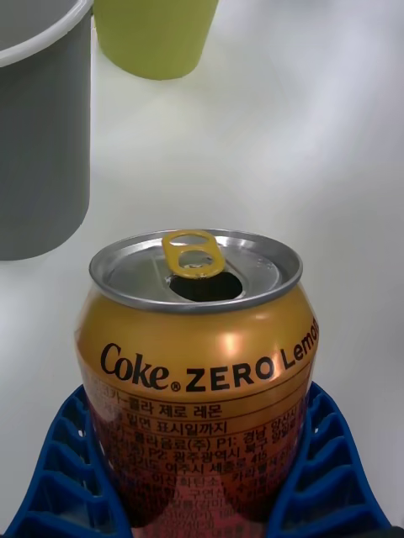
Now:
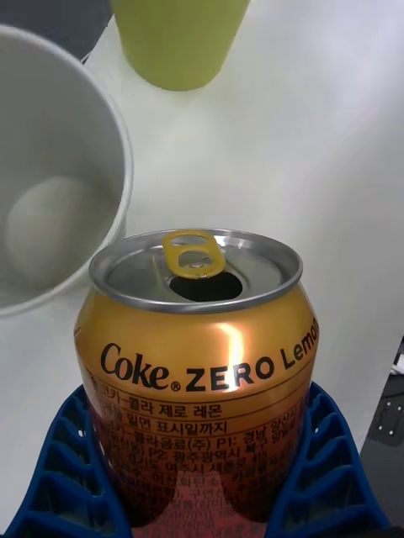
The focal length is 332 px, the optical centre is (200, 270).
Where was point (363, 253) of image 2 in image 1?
[360, 234]
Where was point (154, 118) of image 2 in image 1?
[128, 98]
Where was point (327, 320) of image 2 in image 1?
[334, 305]
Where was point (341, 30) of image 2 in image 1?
[304, 52]
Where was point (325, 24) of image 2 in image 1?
[289, 47]
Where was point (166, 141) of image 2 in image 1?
[140, 118]
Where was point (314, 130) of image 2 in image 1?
[291, 122]
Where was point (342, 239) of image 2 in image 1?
[336, 220]
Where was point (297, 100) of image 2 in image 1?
[272, 97]
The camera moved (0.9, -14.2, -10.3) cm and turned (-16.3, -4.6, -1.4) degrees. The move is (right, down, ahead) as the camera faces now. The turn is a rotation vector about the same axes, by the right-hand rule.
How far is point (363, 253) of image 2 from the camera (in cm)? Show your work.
In image 1: (360, 234)
Lens distortion: small
Corrected for the turn = (360, 234) rotated by (16.3, 4.6, 1.4) degrees = (411, 133)
Shift in y = 133 − 253 = -120 px
Pixels from centre = 133 − 270 = -137 px
Depth = (focal length × move down − pixels from centre × move ahead) ÷ shift = (332 × (-14.2) − (-137) × (-10.3)) ÷ (-120) = (-4714.4 − 1411.1) ÷ (-120) = -6125.5 ÷ (-120) = 51.0 cm
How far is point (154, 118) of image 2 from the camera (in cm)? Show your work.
In image 1: (128, 98)
Lens distortion: small
Corrected for the turn = (128, 98) rotated by (16.3, 4.6, 1.4) degrees = (149, -45)
Shift in y = -45 − 118 = -163 px
Pixels from centre = -45 − 270 = -315 px
Depth = (focal length × move down − pixels from centre × move ahead) ÷ shift = (332 × (-14.2) − (-315) × (-10.3)) ÷ (-163) = (-4714.4 − 3244.5) ÷ (-163) = -7958.9 ÷ (-163) = 48.8 cm
